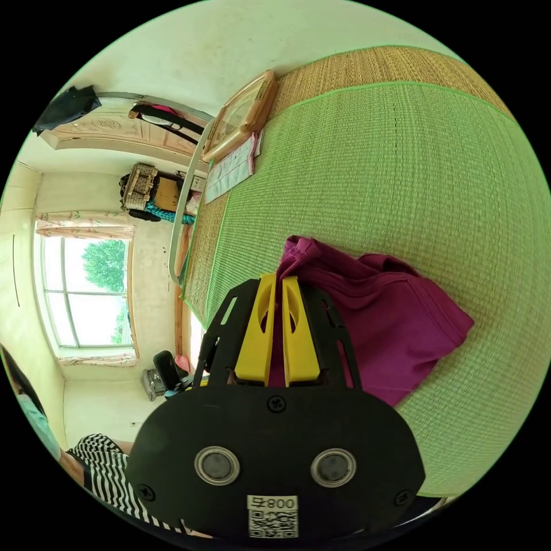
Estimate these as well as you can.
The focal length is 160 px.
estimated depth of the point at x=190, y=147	102.1 cm
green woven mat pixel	x=373, y=167
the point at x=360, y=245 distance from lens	20.4 cm
